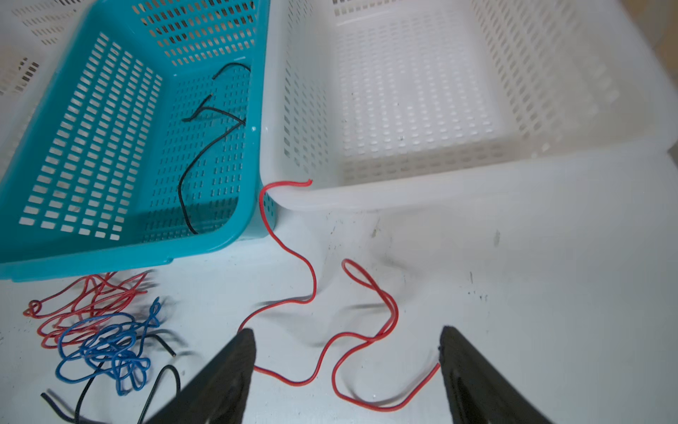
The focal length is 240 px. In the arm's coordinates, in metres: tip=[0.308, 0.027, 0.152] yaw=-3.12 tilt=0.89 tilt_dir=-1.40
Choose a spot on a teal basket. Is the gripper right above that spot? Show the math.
Teal basket: at (93, 215)
Spot straight below the gripper: (372, 329)
Error right in the picture ≈ -0.321 m
Error up in the picture ≈ 0.109 m
Picture right, in the arm's axes = (cos(yaw), sin(yaw)) = (cos(-3.12), sin(-3.12)) = (-1.000, -0.022)
Picture up, in the arm's axes = (-sin(yaw), cos(yaw)) = (0.022, -1.000)
Move = error right × picture right + error up × picture up = -0.321 × (-1.000, -0.022) + 0.109 × (0.022, -1.000) = (0.323, -0.102) m
Goal = tip + move = (0.308, 0.027) + (0.323, -0.102) = (0.631, -0.075) m
Length of the move = √(0.323² + (-0.102)²) = 0.339 m
Lined up (within 0.02 m)? 0.339 ≥ 0.02, so no
